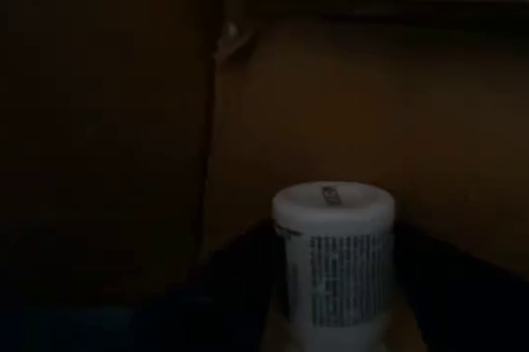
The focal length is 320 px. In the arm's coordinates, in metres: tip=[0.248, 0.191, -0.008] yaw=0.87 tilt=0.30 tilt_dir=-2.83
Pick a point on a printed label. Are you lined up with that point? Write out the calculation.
Printed label: at (334, 256)
Spot straight below the gripper: (339, 233)
Gap right in the image ≈ 0.003 m
Gap up in the image ≈ 0.003 m
Image right, in the arm's axes = (cos(yaw), sin(yaw)) = (cos(0.87), sin(0.87)) = (0.645, 0.764)
Image up, in the arm's axes = (-sin(yaw), cos(yaw)) = (-0.764, 0.645)
Move = gap right * image right + gap up * image up = 0.003 * (0.645, 0.764) + 0.003 * (-0.764, 0.645) = (0.000, 0.004) m
Goal = tip + move = (0.248, 0.191) + (0.000, 0.004) = (0.248, 0.195) m
Distance to move = sqrt(0.000^2 + 0.004^2) = 0.004 m
Lined up (within 0.02 m)? 0.004 < 0.02, so yes
